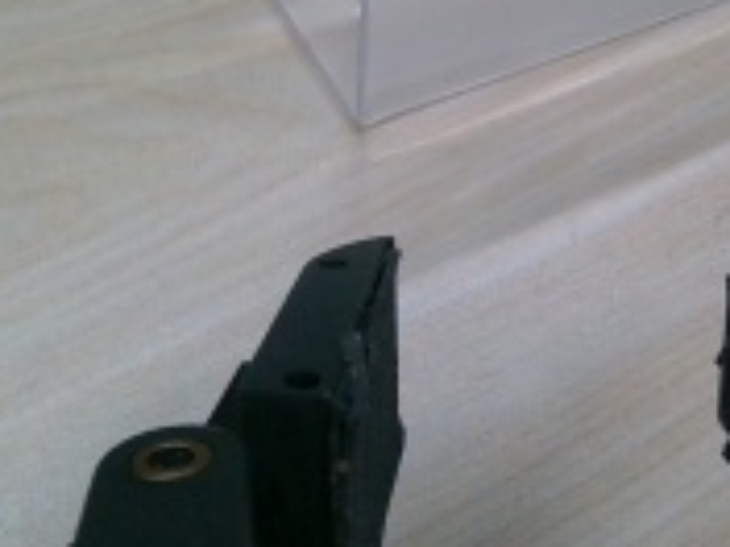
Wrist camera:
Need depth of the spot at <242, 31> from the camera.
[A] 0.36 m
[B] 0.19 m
B
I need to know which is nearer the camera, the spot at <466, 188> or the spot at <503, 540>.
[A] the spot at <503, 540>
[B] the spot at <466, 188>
A
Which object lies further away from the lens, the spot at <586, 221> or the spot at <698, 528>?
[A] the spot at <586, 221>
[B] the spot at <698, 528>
A
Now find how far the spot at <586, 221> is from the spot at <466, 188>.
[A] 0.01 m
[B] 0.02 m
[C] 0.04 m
B
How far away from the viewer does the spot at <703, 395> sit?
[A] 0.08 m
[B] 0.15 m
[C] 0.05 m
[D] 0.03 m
B
